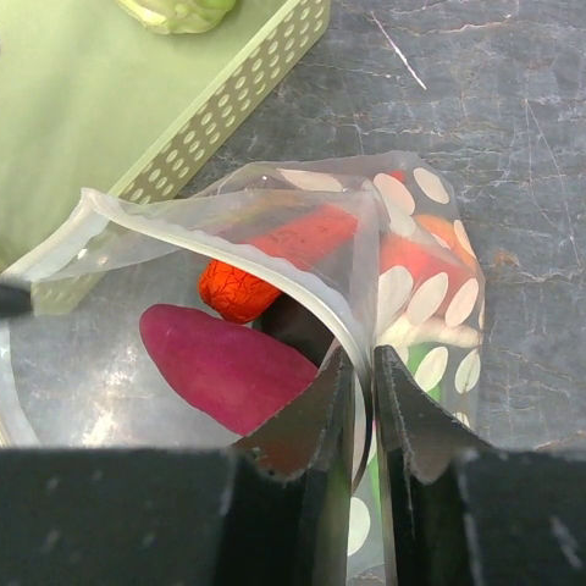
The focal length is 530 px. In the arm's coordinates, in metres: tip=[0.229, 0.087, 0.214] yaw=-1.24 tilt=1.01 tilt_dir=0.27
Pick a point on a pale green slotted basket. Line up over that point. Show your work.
Pale green slotted basket: pixel (104, 104)
Going straight down, the gripper lands at: (364, 354)
Gap right in the picture ~ -0.159 m
Gap up in the picture ~ 0.167 m
Picture right, in the arm's axes = (cos(yaw), sin(yaw)) = (cos(-1.24), sin(-1.24)) = (0.325, -0.946)
Picture up, in the arm's axes = (-sin(yaw), cos(yaw)) = (0.946, 0.325)
Move = gap right * picture right + gap up * picture up = -0.159 * (0.325, -0.946) + 0.167 * (0.946, 0.325) = (0.106, 0.205) m
New position = tip + move = (0.229, 0.087) + (0.106, 0.205) = (0.335, 0.292) m
Distance to move = sqrt(0.106**2 + 0.205**2) = 0.231 m
Already lined up (within 0.02 m)? 0.231 >= 0.02, so no
